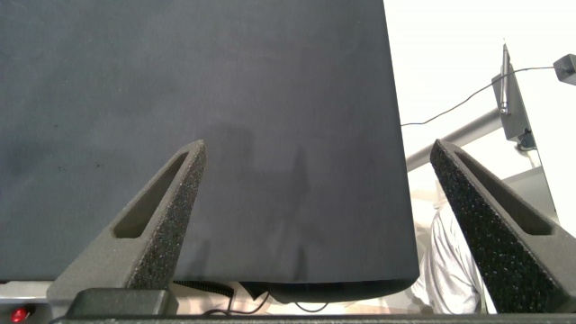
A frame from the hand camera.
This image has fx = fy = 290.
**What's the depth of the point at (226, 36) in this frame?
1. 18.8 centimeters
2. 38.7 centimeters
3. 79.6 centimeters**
2. 38.7 centimeters

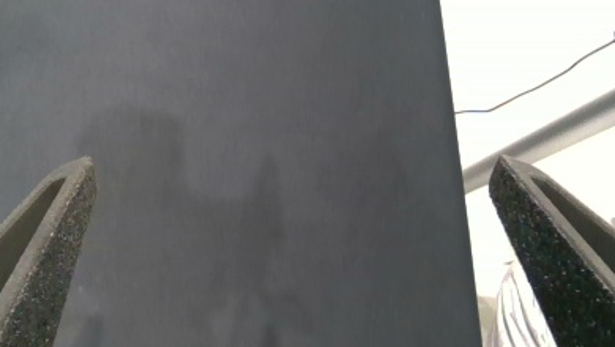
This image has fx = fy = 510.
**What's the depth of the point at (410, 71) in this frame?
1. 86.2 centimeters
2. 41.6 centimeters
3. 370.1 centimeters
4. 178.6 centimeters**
2. 41.6 centimeters

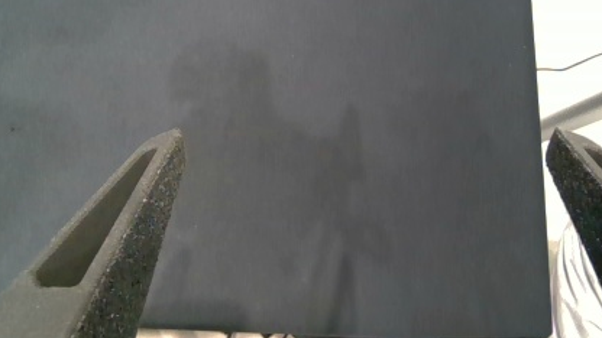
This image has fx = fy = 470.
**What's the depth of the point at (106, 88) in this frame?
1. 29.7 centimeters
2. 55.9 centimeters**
1. 29.7 centimeters

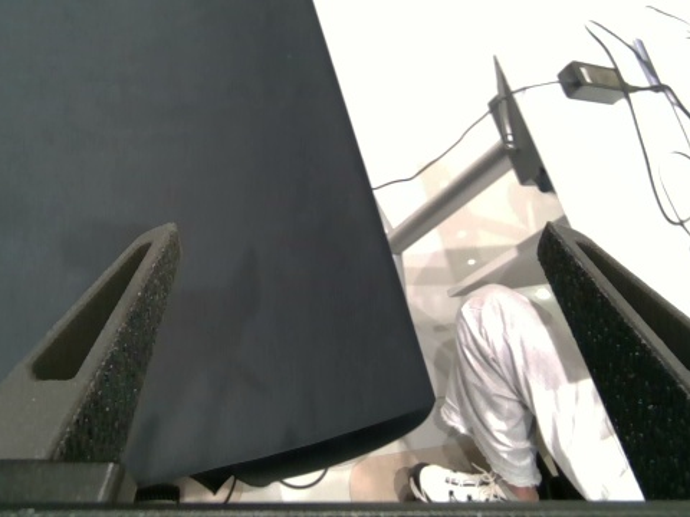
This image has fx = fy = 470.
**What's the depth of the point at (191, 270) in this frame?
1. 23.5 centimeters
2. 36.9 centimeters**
2. 36.9 centimeters

